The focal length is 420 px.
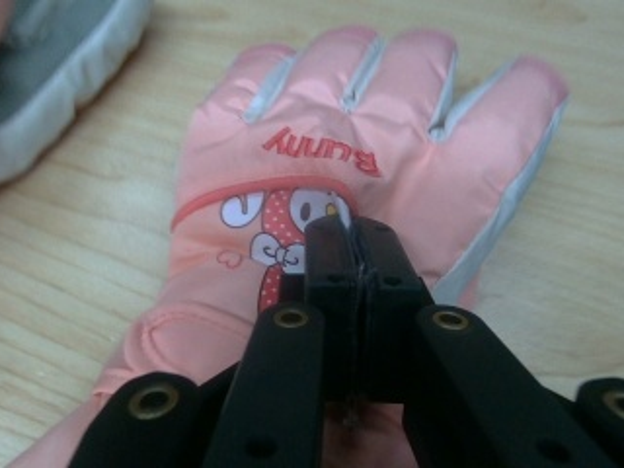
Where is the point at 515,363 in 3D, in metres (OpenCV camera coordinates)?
(0.030, 0.019, 0.062)

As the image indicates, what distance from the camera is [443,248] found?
12.2 centimetres

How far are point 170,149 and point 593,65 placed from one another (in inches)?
7.52

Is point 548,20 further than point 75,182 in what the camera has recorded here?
Yes

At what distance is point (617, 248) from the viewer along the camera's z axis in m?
0.154

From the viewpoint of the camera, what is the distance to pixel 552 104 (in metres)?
0.143

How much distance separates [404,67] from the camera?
0.154m

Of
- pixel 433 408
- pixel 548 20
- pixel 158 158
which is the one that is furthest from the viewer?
pixel 548 20

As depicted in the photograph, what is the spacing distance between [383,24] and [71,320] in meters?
0.178

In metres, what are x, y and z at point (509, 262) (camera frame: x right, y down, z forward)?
(0.069, 0.010, 0.148)

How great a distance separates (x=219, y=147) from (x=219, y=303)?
0.059 metres

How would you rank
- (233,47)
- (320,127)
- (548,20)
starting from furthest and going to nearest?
(548,20)
(233,47)
(320,127)

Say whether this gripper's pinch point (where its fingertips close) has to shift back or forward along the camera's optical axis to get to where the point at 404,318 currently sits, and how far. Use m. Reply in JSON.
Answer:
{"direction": "back", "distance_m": 0.034}

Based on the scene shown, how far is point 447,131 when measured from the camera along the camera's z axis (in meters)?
0.141

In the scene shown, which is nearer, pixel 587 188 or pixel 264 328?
pixel 264 328

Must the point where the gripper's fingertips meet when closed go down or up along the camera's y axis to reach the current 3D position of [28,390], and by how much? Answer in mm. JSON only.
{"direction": "down", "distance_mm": 37}

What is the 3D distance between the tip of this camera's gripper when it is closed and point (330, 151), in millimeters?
37

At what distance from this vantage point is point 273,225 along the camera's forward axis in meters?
0.116

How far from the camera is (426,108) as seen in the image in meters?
0.144

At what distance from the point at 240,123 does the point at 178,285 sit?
0.203ft

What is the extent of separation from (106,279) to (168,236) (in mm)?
24

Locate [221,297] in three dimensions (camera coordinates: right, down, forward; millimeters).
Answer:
(-22, 16, 104)

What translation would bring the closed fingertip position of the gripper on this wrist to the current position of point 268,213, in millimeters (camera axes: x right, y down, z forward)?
(-19, -14, 6)

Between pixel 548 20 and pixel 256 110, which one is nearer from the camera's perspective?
pixel 256 110

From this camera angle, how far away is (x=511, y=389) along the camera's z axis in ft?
0.186

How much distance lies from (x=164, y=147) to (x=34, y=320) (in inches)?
2.89

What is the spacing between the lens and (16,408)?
0.384 feet
